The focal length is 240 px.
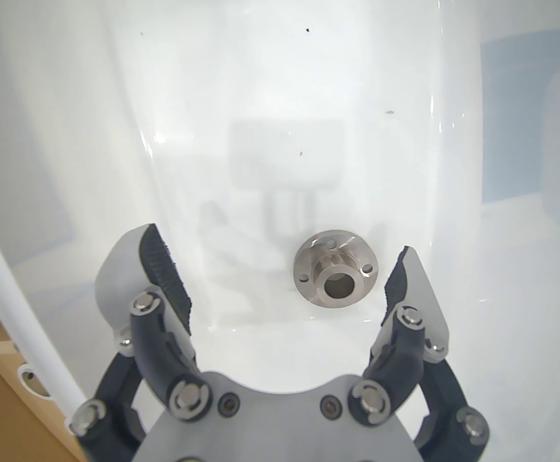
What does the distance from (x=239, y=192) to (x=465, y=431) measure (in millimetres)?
145

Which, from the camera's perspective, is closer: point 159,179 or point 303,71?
point 303,71

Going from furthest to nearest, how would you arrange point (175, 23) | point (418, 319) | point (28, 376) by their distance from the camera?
point (28, 376) > point (175, 23) > point (418, 319)

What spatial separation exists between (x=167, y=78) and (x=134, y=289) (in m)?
0.119

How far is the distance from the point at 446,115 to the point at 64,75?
0.227 m

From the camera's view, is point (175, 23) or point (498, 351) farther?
point (498, 351)

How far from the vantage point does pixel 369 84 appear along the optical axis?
131mm

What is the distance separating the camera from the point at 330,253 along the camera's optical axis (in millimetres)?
150

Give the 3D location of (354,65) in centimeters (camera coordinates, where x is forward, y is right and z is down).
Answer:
(12.8, 4.0, -8.9)

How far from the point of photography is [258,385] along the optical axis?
0.695 ft

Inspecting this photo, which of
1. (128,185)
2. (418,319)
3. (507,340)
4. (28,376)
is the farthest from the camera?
(28,376)

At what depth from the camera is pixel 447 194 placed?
0.148 metres

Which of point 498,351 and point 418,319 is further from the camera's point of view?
point 498,351

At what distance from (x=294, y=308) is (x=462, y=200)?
13.4 centimetres

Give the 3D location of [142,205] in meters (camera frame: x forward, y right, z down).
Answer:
(0.162, -0.094, -0.017)

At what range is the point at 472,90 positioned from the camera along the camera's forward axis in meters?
0.128

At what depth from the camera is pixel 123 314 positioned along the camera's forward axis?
8.5cm

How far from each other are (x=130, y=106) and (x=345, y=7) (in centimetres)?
13.1

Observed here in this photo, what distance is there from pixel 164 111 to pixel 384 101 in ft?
0.416

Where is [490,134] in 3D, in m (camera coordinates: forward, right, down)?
(0.135, 0.123, -0.056)

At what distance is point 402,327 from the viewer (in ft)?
0.256

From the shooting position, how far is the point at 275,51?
0.420ft

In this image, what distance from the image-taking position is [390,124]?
0.137 meters
